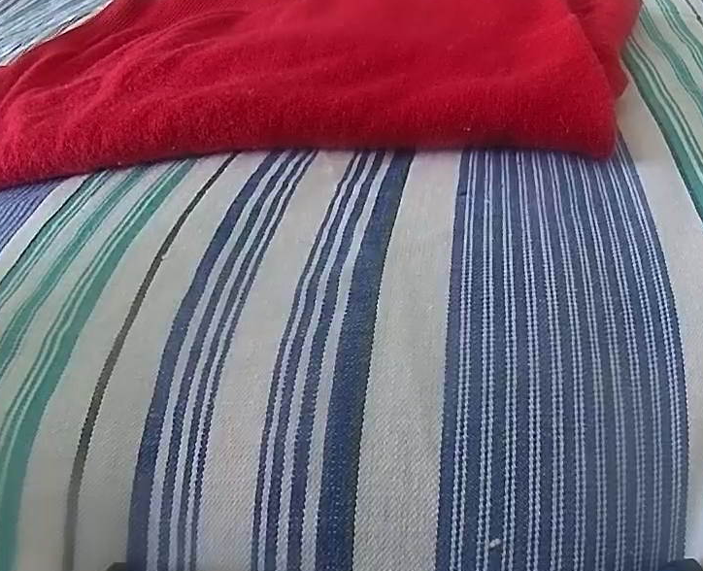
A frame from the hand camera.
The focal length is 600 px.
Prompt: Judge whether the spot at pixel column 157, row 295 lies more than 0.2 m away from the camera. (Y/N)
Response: N.

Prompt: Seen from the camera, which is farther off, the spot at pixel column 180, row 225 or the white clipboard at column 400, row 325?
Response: White clipboard not found.

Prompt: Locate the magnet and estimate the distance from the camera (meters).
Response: Can't see any magnet.

